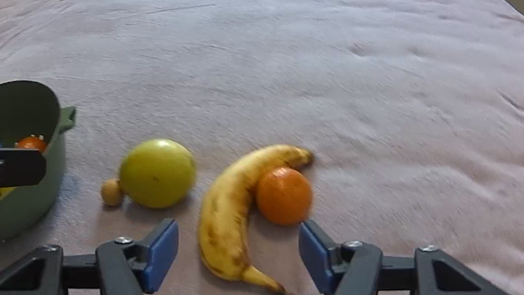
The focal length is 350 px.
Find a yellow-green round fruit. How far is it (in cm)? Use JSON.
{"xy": [158, 172], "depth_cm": 28.4}
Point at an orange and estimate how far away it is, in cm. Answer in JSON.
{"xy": [285, 197], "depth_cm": 27.4}
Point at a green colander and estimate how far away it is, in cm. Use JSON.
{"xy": [16, 199], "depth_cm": 25.2}
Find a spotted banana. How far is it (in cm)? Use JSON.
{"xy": [231, 208], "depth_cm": 27.4}
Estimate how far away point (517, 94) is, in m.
0.417
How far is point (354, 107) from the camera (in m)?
0.399
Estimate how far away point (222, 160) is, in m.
0.352
